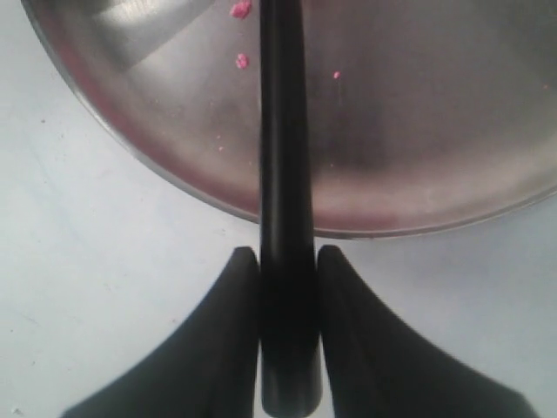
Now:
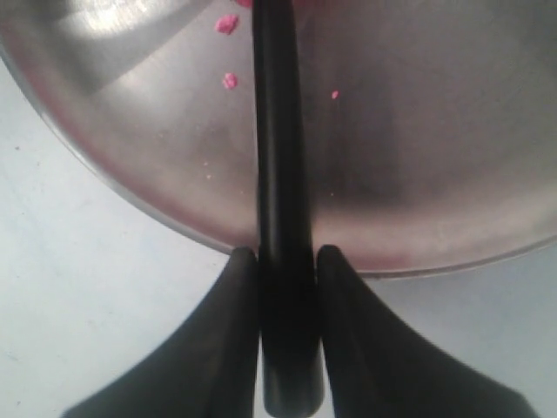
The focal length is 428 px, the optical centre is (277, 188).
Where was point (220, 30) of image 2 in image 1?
[235, 14]
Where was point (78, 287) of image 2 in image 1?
[96, 252]
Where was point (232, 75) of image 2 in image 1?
[244, 55]
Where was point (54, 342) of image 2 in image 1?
[70, 304]
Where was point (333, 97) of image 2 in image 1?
[335, 77]
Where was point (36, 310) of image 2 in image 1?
[55, 273]
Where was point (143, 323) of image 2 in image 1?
[156, 285]
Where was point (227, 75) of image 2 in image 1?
[240, 55]
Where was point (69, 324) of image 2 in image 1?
[85, 286]
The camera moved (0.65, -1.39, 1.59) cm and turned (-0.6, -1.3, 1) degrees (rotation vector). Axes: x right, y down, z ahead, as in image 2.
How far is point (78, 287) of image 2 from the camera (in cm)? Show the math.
Same point in image 1: (96, 252)
Lens distortion: small
Corrected for the turn = (96, 252) rotated by (0.6, 1.3, -1) degrees = (109, 250)
Shift in y = 250 - 287 = -37 px
Pixels from centre = 250 - 188 = 62 px
Depth = (focal length × move down - pixels from centre × move ahead) / shift = (428 × (-1.39) - 62 × 1.59) / (-37) = (-594.92 - 98.58) / (-37) = -693.5 / (-37) = 18.7 cm
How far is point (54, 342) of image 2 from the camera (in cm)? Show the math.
Same point in image 1: (70, 304)
Lens distortion: small
Corrected for the turn = (70, 304) rotated by (0.6, 1.3, -1) degrees = (84, 301)
Shift in y = 301 - 342 = -41 px
Pixels from centre = 301 - 188 = 113 px
Depth = (focal length × move down - pixels from centre × move ahead) / shift = (428 × (-1.39) - 113 × 1.59) / (-41) = (-594.92 - 179.67) / (-41) = -774.59 / (-41) = 18.9 cm
